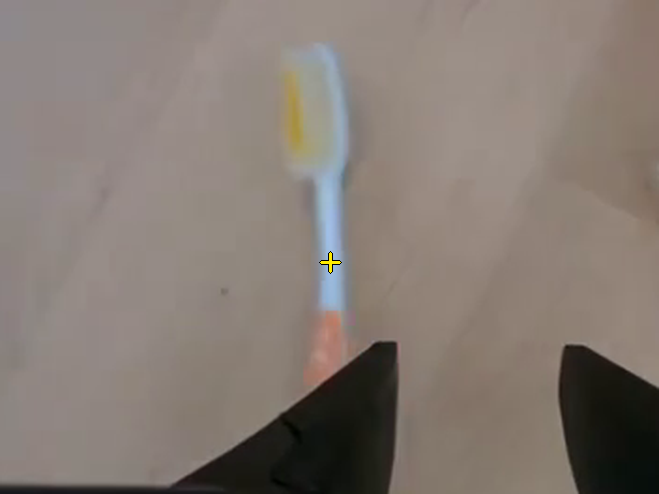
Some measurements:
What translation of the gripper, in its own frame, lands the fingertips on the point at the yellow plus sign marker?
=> Move 3.4 centimetres to the left, 0.1 centimetres up and 5.4 centimetres forward.
